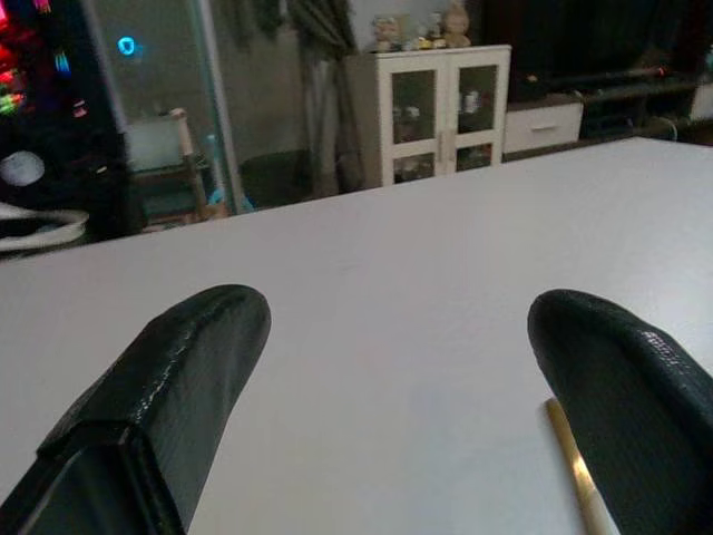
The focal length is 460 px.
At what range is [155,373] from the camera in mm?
64

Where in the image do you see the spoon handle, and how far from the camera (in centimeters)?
(574, 474), 22.5 centimeters

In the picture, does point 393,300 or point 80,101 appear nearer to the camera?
point 393,300

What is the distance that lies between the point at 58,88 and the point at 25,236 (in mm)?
457

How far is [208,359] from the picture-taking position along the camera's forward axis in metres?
0.08

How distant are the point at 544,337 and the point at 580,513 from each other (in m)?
0.16

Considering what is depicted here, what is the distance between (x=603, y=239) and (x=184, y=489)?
491mm

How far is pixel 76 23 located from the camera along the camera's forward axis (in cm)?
85.8

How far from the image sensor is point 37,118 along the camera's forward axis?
2.672 ft

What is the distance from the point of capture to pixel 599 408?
78 millimetres

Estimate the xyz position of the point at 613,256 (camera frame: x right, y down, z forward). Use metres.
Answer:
(0.243, -0.010, 0.432)

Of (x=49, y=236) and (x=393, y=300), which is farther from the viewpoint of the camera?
(x=49, y=236)

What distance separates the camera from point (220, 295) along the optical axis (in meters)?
0.09

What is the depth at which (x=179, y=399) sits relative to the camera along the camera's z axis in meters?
0.07

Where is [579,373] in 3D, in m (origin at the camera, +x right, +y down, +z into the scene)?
(0.041, 0.020, 0.085)

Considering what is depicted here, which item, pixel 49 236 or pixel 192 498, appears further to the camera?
pixel 49 236

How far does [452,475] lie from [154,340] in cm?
19.8

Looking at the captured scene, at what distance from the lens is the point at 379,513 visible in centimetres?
21.0
